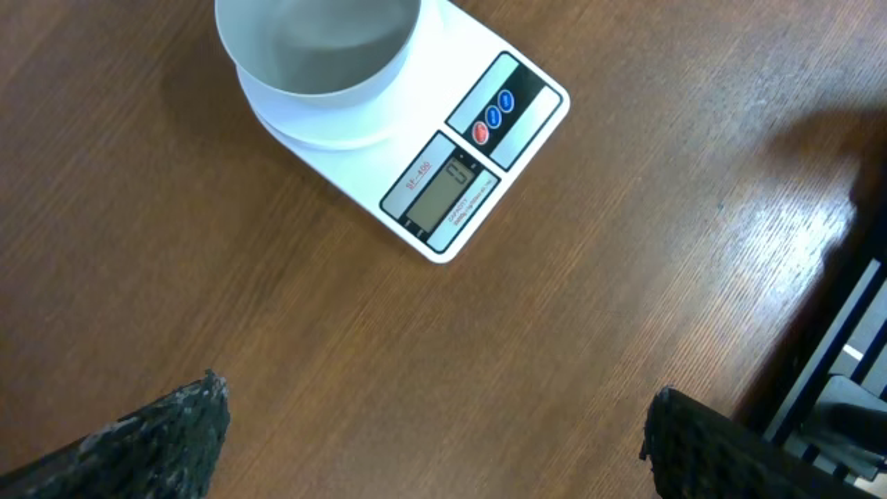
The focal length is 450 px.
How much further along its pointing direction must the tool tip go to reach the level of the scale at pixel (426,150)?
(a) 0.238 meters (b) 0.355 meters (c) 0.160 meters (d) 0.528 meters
(a) 0.238 meters
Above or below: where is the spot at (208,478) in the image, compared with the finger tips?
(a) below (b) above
(a) below
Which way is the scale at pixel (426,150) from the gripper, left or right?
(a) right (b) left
(b) left
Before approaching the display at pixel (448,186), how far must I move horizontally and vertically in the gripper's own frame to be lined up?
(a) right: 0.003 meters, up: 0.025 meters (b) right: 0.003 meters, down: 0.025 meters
(b) right: 0.003 meters, down: 0.025 meters
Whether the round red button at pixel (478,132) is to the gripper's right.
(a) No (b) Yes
(b) Yes
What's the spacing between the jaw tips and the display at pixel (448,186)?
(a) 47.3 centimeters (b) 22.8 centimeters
(b) 22.8 centimeters
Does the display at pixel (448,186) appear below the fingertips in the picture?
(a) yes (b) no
(b) no
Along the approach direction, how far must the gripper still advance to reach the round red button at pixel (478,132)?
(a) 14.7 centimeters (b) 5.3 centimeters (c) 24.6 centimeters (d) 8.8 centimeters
(c) 24.6 centimeters
